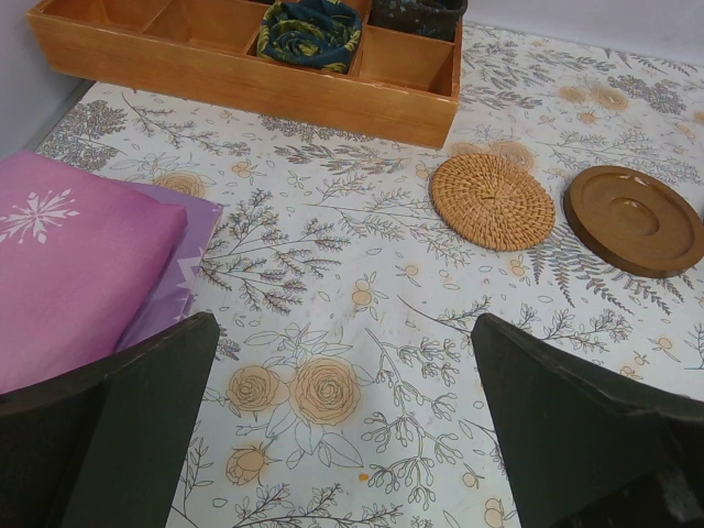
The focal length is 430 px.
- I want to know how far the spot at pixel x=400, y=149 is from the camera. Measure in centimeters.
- Roughly 36.3 centimeters.
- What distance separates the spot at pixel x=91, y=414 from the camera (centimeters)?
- Around 7.9 centimeters.
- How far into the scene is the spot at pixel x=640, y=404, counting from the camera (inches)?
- I'd estimate 2.9 inches.
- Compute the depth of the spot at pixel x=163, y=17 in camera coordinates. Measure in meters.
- Estimated at 0.357 meters.
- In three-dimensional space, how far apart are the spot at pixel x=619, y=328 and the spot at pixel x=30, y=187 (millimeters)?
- 377 millimeters
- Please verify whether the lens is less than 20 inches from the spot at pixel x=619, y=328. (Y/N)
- Y
